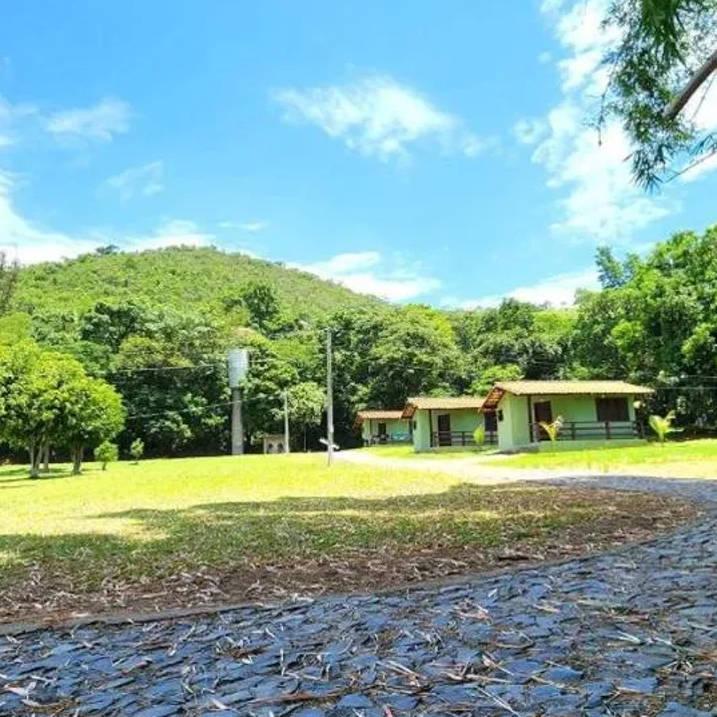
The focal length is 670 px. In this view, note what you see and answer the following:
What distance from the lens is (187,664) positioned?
10.1 feet

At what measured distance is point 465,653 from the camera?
3.03 metres

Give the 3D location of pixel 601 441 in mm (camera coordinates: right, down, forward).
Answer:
(10068, 3434, 27842)

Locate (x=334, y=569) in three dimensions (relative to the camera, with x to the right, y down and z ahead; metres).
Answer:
(-0.18, 1.59, 5.04)

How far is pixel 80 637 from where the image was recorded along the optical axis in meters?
3.61

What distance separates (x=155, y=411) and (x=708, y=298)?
3132cm

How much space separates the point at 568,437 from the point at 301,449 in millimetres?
22268

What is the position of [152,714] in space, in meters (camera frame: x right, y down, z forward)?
(-0.77, 1.33, 2.48)

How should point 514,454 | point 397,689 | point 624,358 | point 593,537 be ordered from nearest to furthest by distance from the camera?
point 397,689
point 593,537
point 514,454
point 624,358

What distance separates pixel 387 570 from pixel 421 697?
240cm

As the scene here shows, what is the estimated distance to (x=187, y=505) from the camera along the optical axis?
1048 centimetres

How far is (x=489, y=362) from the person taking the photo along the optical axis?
4398 cm

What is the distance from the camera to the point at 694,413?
30.2 meters

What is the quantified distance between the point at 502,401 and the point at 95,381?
16416 mm

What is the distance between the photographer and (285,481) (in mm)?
15457

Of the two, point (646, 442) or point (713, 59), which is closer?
point (713, 59)

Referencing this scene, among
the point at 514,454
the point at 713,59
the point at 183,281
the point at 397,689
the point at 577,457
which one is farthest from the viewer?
the point at 183,281

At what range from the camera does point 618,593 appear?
3979 millimetres

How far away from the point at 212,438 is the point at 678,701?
146 feet

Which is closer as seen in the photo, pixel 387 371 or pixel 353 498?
pixel 353 498

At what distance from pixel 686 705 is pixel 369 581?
2.53m

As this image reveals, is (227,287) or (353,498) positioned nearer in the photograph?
(353,498)

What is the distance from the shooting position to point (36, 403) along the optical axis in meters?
18.9
